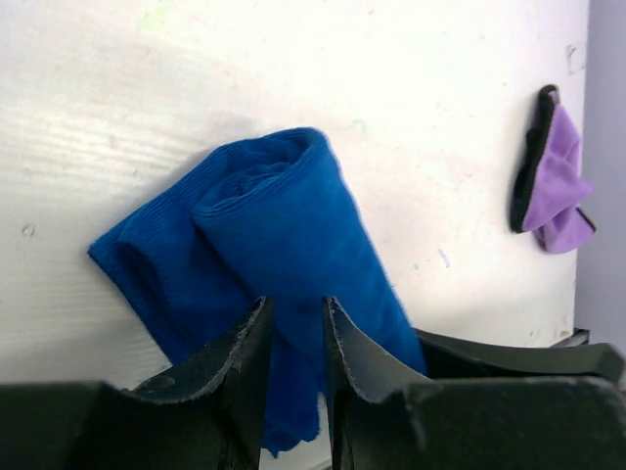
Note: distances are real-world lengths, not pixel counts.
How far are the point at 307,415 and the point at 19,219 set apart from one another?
15.5 centimetres

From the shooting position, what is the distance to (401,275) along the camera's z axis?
30.0 centimetres

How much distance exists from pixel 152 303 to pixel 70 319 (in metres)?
0.030

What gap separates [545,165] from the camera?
445mm

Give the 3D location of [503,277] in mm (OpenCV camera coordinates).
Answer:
(210, 45, 433)

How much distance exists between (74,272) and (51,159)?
4.5 cm

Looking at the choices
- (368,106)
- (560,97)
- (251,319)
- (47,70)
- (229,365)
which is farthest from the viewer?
(560,97)

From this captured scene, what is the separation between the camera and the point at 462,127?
1.171 feet

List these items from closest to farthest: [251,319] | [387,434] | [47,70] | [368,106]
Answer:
[387,434]
[251,319]
[47,70]
[368,106]

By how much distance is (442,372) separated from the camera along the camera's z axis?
0.193 m

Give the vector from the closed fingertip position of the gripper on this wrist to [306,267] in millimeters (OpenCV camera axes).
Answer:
(3, -13, 5)

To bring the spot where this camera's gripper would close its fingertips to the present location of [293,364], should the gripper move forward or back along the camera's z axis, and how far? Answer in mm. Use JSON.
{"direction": "forward", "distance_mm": 42}

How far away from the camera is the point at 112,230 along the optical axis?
0.503 feet

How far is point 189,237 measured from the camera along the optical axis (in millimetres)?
159

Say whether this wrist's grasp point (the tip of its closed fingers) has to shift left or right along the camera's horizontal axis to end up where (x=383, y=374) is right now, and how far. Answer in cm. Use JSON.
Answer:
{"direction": "right", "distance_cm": 2.1}

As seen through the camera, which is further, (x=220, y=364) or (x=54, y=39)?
(x=54, y=39)

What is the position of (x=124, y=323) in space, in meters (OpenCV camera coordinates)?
(-0.084, 0.037, 0.164)

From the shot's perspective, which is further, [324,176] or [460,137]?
[460,137]

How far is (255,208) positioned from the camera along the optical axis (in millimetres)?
141

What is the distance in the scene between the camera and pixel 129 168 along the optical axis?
0.163 m

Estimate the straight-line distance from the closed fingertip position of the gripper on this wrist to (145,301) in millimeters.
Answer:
67

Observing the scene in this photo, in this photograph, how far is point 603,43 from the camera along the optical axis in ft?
2.137

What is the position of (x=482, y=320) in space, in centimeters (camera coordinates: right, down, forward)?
(17.3, 8.7, 40.2)

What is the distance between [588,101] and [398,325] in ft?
2.329

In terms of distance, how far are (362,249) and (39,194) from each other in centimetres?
12.9

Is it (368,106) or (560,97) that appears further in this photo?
(560,97)

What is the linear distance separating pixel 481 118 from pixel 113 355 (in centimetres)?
37.6
